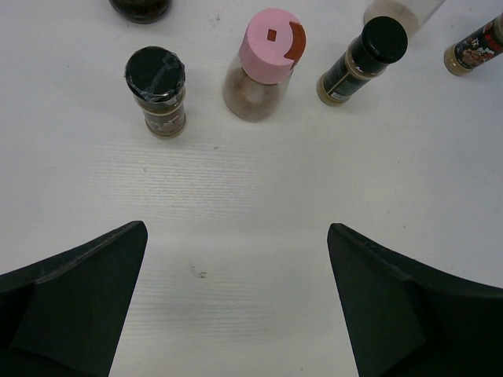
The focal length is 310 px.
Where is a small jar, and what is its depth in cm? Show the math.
Position in the image: (259, 74)
Edges: (238, 52), (290, 76)
Apparent span = √((290 - 238)² + (76 - 52)²) = 57 px
Real span ≈ 4.6 cm
Depth = focal length · real span / apparent span = 310 · 4.6 / 57 = 25.0 cm
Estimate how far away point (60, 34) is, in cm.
30.2
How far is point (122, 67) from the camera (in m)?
0.310
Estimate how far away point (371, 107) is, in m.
0.354
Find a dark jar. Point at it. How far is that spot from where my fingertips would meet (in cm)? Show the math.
Where the fingertips would meet: pixel (236, 228), depth ≈ 14.9 cm
Dark jar: pixel (137, 11), depth ≈ 29.5 cm
Ahead = object depth - fingertip depth = 29.5 - 14.9 = 14.6 cm
Right of the fingertips ≈ -10.2 cm
Down from the fingertips ≈ -19.4 cm
Total distance = √(ahead² + right² + down²) = √(14.6² + (-10.2)² + (-19.4)²) = 26.3 cm
